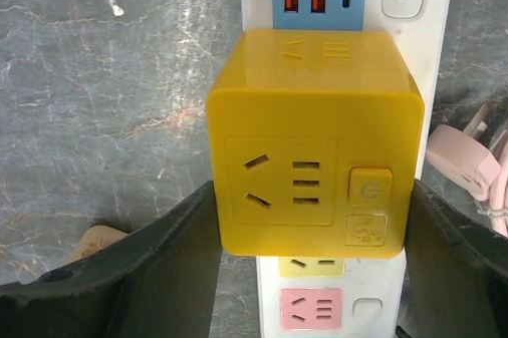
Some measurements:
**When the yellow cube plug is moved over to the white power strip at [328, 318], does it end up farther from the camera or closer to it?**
Farther

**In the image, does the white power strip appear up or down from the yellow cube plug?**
Down

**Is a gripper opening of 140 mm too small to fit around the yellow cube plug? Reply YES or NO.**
NO

